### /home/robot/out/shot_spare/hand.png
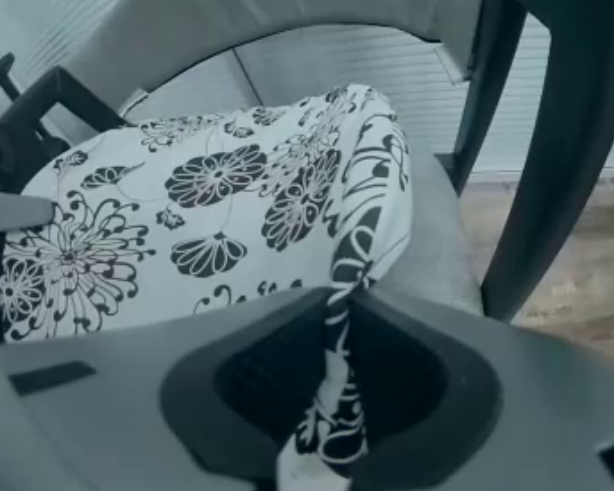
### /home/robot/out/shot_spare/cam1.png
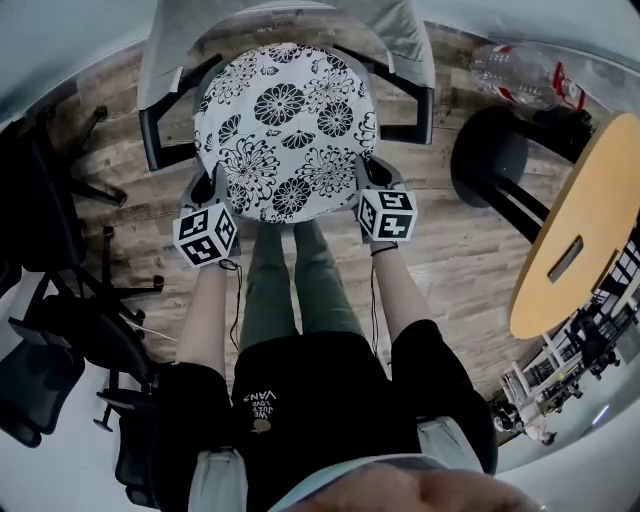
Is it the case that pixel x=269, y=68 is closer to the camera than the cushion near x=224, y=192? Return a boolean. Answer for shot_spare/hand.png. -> False
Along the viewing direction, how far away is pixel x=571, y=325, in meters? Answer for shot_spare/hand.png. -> 0.422
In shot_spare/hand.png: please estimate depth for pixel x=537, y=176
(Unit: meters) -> 0.085
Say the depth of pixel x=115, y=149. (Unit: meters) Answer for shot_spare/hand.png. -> 0.258
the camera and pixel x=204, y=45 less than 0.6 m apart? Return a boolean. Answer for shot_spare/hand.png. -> True
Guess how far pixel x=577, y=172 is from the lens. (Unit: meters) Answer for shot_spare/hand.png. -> 0.065
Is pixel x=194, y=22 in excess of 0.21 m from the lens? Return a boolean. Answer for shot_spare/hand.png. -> True
